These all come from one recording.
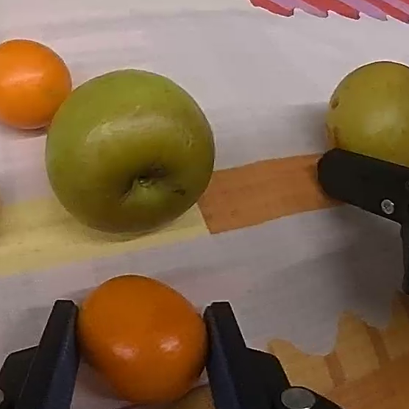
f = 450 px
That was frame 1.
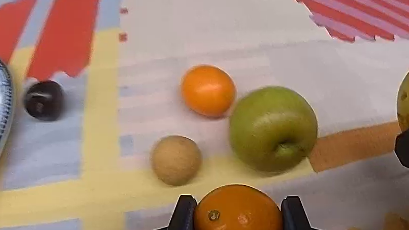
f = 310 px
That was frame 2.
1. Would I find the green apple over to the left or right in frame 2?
right
